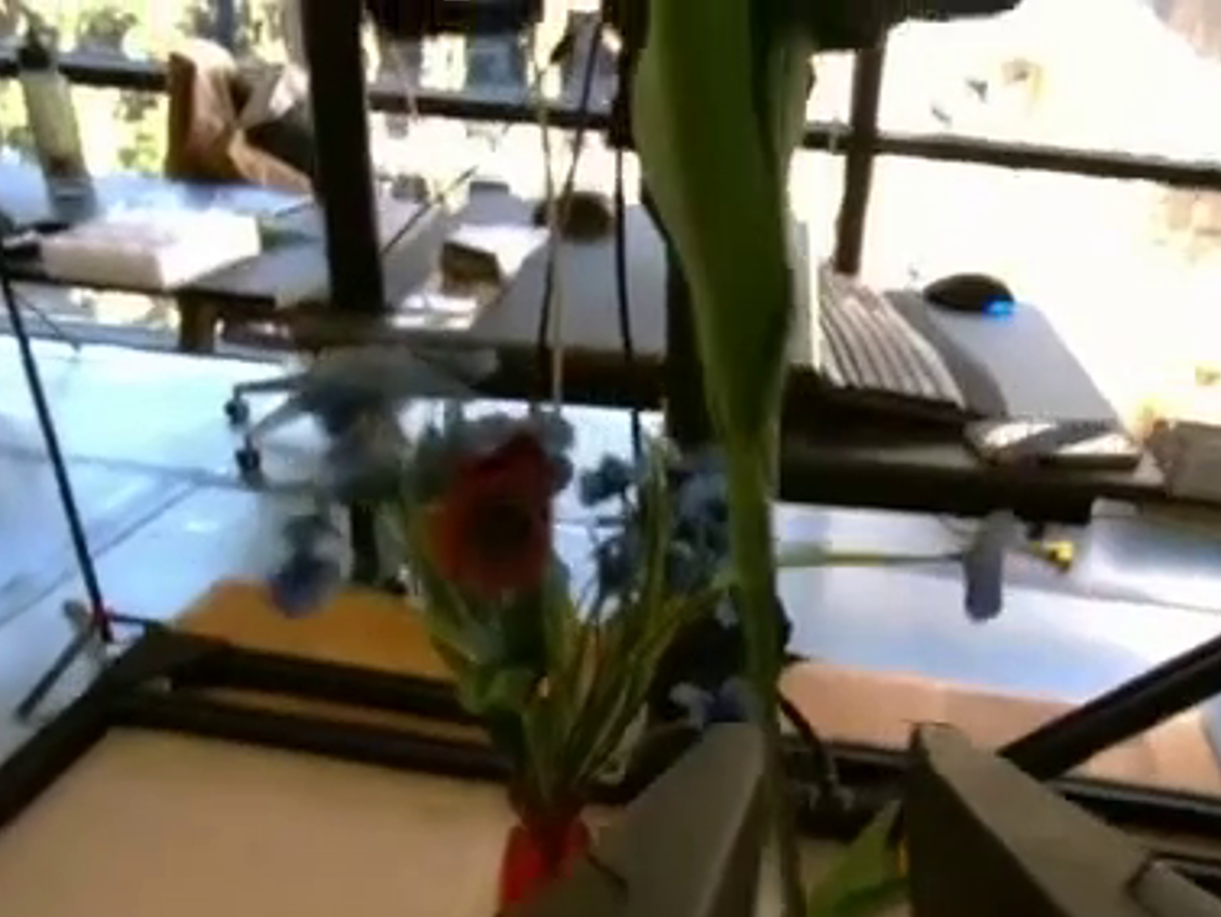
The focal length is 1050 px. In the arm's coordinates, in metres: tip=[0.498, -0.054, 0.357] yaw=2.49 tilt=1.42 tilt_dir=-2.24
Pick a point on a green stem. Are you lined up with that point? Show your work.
Green stem: pixel (740, 390)
Going straight down, the gripper lands: below the image
Gap right in the image ~ -0.012 m
Gap up in the image ~ 0.036 m
Image right, in the arm's axes = (cos(yaw), sin(yaw)) = (cos(2.49), sin(2.49)) = (-0.795, 0.606)
Image up, in the arm's axes = (-sin(yaw), cos(yaw)) = (-0.606, -0.795)
Move = gap right * image right + gap up * image up = -0.012 * (-0.795, 0.606) + 0.036 * (-0.606, -0.795) = (-0.012, -0.036) m
Goal = tip + move = (0.498, -0.054) + (-0.012, -0.036) = (0.486, -0.090) m
Length of the move = sqrt((-0.012)**2 + (-0.036)**2) = 0.038 m
Lined up (within 0.02 m)? 0.038 >= 0.02, so no
